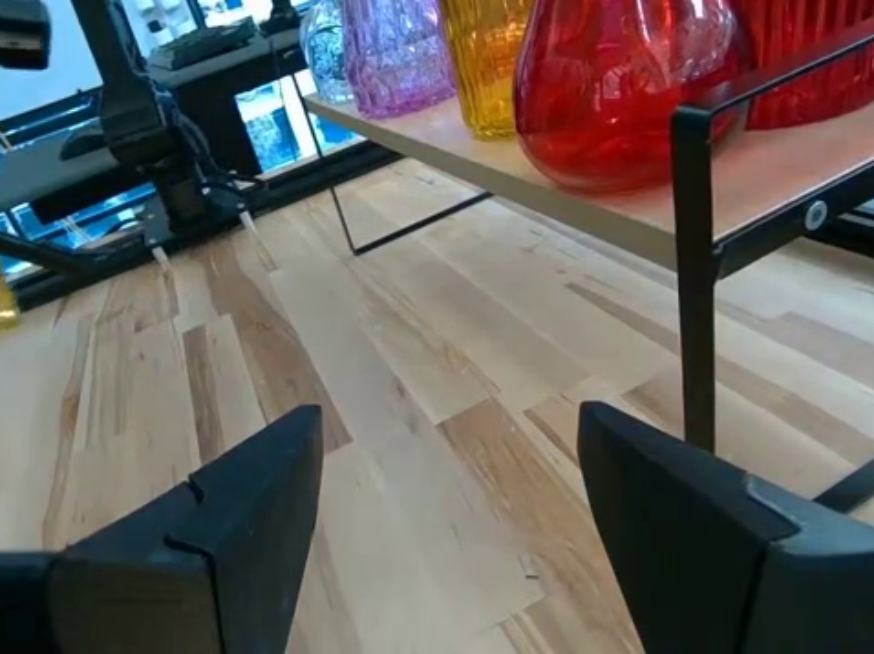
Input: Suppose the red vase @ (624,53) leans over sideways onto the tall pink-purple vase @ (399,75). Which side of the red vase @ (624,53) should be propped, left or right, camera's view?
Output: left
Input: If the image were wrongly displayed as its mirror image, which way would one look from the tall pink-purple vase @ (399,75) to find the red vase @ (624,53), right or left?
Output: left
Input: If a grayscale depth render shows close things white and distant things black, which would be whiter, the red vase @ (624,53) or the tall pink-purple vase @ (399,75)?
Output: the red vase
